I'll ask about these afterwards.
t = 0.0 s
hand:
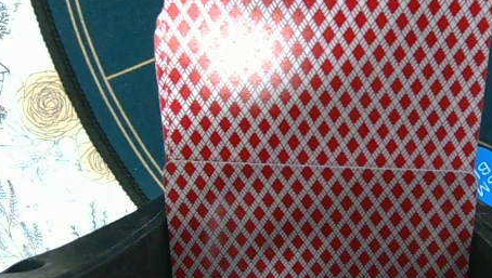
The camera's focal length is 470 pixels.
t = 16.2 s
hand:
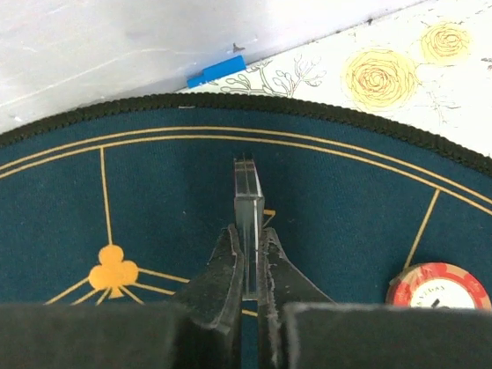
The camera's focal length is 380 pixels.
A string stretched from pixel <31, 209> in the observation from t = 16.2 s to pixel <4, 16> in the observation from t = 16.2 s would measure 92 mm.
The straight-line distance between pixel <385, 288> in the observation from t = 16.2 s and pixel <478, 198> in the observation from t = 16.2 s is 61 mm.
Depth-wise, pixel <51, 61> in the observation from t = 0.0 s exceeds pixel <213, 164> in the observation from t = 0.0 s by 181 mm.
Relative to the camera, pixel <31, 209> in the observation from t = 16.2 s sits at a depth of 196 mm.
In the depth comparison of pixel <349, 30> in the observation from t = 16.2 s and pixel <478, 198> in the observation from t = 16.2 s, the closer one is pixel <478, 198> in the observation from t = 16.2 s.
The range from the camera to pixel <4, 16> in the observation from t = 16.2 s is 149 mm.
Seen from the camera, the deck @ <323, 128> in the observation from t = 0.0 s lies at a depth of 92 mm.
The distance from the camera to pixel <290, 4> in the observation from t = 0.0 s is 90 mm.
